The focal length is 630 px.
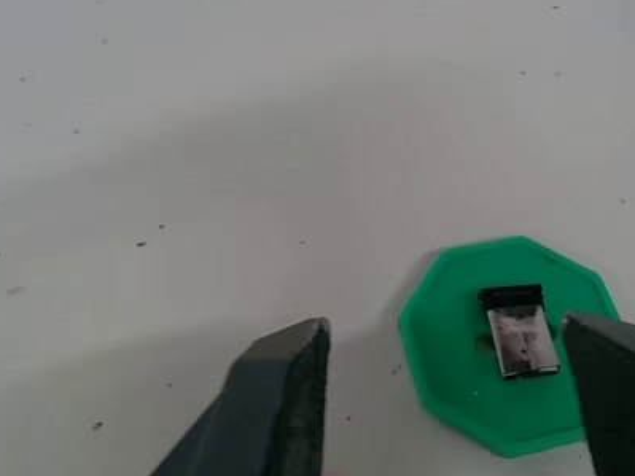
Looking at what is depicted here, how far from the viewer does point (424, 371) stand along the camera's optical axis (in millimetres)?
124

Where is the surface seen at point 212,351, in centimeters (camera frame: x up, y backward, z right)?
(-2.3, -13.2, -2.1)

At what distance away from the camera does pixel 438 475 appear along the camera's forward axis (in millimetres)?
113

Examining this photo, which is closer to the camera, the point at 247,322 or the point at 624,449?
the point at 624,449

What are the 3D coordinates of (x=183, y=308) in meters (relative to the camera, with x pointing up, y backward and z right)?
(-0.015, -0.138, -0.028)

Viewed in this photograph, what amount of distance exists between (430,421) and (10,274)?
96 millimetres

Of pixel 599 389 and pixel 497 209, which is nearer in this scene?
pixel 599 389

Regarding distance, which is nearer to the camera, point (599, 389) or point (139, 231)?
point (599, 389)

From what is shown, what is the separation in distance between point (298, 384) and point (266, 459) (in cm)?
1.5

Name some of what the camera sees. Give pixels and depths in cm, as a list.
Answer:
- tiny grey-black USB receiver (518, 335): 12.5 cm

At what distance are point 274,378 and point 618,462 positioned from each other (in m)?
0.044

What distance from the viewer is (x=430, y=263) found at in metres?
0.141

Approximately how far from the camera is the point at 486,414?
0.118 m

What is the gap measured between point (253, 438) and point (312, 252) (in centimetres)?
8.4

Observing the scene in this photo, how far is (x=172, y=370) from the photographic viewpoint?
130 millimetres

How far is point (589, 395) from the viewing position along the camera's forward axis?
8.5 cm

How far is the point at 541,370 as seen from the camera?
0.121m

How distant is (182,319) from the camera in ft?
0.449
